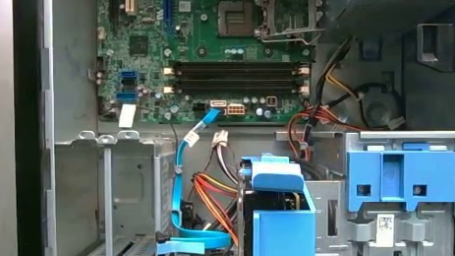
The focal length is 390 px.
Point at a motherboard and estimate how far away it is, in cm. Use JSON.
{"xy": [208, 3], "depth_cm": 43.8}
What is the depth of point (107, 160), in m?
0.308
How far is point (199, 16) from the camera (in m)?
0.439
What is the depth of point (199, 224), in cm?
45.0
